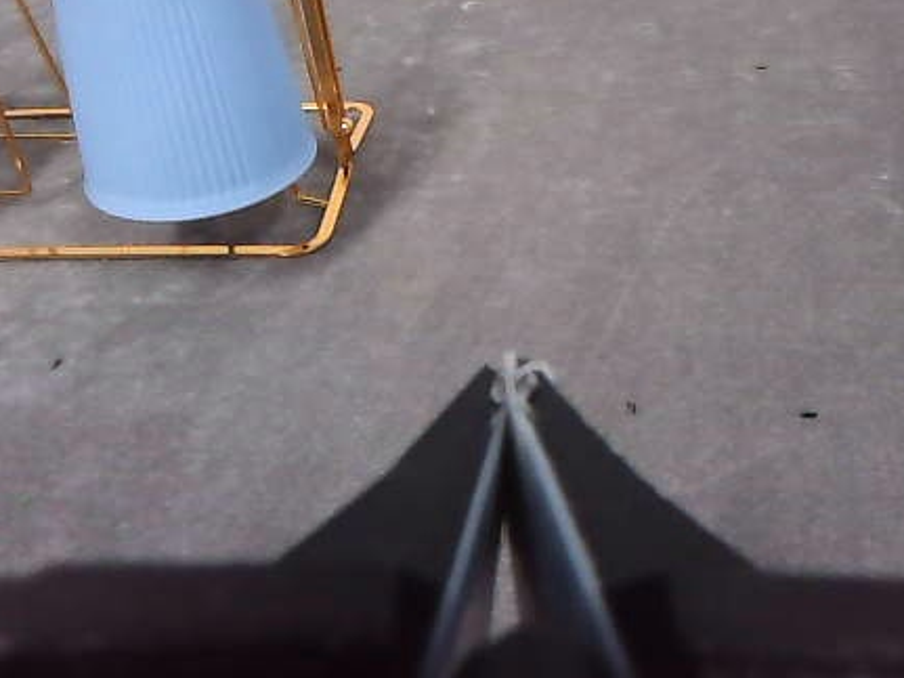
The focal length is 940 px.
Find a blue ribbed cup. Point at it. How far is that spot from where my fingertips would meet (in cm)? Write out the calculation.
Where the fingertips would meet: pixel (525, 431), depth ≈ 12.3 cm
Blue ribbed cup: pixel (187, 97), depth ≈ 30.5 cm
Forward = object depth - fingertip depth = 30.5 - 12.3 = 18.2 cm
Right of the fingertips ≈ -10.7 cm
Down from the fingertips ≈ -6.4 cm
Distance = √(forward² + right² + down²) = √(18.2² + (-10.7)² + (-6.4)²) = 22.1 cm
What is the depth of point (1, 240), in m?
0.391
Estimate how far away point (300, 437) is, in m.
0.290
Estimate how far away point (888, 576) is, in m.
0.240
